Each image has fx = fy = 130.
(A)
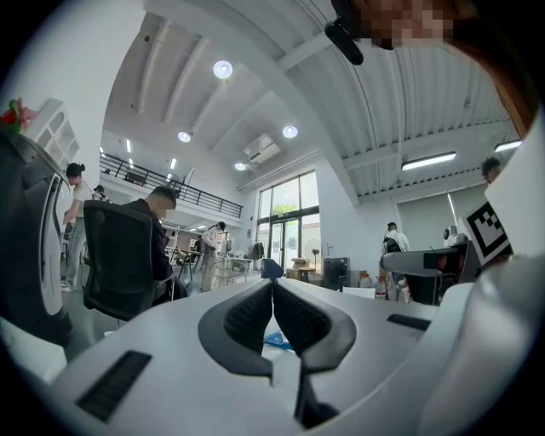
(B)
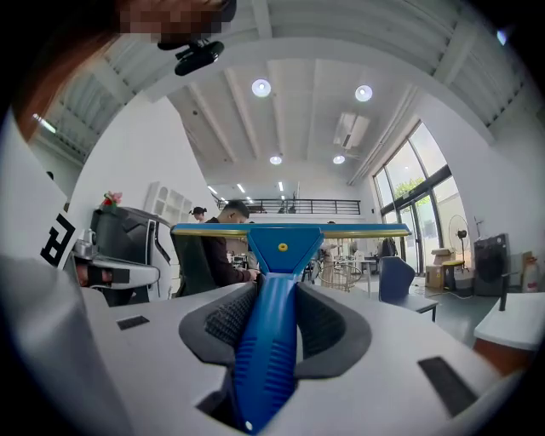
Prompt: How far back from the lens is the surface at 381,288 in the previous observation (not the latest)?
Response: Roughly 2.34 m from the viewpoint.

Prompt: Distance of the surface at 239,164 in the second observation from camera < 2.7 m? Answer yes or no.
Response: No.

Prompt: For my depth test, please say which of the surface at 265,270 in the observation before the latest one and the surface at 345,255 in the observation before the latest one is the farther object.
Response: Farther: the surface at 345,255 in the observation before the latest one

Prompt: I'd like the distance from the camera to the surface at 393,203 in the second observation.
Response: 3.98 m, roughly.

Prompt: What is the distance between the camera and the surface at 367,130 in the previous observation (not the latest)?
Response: About 1.60 m.

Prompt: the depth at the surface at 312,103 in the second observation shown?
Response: Looks like 3.64 m.

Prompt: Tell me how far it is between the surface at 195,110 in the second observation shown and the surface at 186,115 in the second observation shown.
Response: They're about 0.55 m apart.

